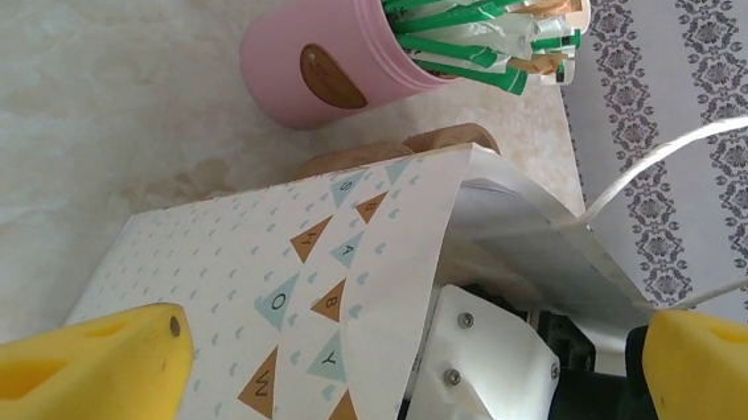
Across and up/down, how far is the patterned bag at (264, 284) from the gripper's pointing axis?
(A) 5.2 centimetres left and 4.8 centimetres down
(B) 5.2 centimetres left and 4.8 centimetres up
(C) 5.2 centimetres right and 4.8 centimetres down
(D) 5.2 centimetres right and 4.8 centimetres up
A
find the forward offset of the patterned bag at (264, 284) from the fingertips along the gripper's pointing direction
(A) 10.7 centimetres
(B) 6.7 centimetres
B
